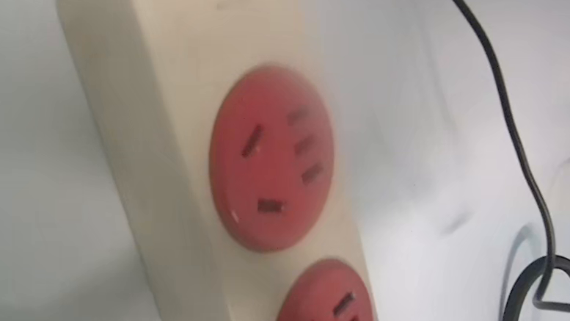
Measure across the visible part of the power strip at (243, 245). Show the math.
Physical span: about 5.1 cm
Edge pixels: (145, 268), (352, 221)
Span in the image = sqrt((352 - 145)^2 + (268 - 221)^2) = 212 px
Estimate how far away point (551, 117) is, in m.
0.31
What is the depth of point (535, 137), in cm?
29.3
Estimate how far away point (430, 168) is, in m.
0.21
